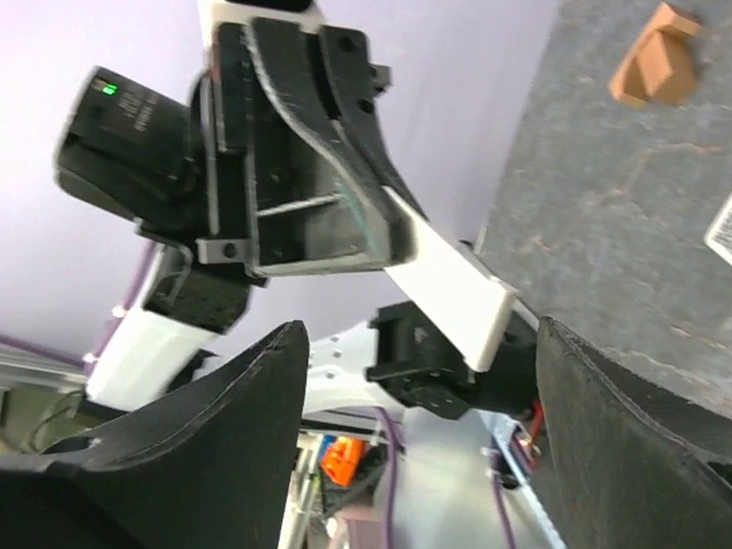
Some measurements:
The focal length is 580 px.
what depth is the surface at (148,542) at About 0.067 meters
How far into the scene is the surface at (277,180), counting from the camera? About 0.228 meters
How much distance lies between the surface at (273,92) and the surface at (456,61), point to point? About 0.549 meters
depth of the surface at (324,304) About 0.797 meters
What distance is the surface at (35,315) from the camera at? About 0.761 meters
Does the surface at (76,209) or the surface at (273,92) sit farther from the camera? The surface at (76,209)
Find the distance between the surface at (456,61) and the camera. About 0.705 meters
